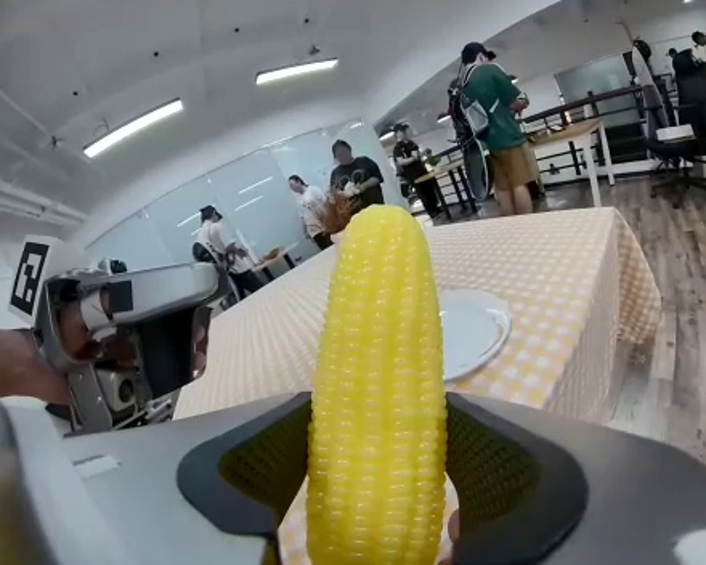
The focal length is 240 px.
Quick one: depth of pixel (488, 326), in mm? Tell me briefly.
The distance between the lens and pixel (488, 326) is 238 mm.
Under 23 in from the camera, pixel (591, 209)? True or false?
True
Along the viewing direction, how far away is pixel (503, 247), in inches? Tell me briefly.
From the viewpoint of this photo, pixel (503, 247) is 15 in away.
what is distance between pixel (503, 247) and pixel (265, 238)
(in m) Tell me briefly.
The Euclidean distance from pixel (503, 247) to pixel (265, 238) measures 3.78 m.
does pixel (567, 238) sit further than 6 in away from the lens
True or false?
True
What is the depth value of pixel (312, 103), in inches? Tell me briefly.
The distance between the lens and pixel (312, 103) is 149 in.
